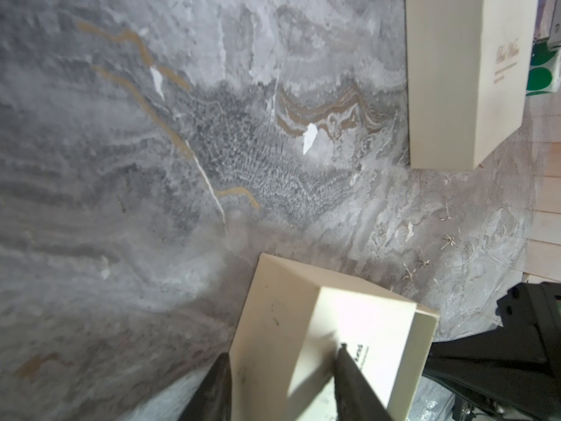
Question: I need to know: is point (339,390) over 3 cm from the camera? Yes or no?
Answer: Yes

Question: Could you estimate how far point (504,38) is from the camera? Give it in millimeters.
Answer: Its depth is about 138 mm.

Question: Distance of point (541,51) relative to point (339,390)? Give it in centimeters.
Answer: About 36.4 cm.

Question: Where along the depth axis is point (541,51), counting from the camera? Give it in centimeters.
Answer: The camera is 26.0 cm from point (541,51).

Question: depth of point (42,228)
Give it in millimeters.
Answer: Approximately 65 mm.

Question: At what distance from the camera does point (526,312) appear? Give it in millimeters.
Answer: Looks like 164 mm.

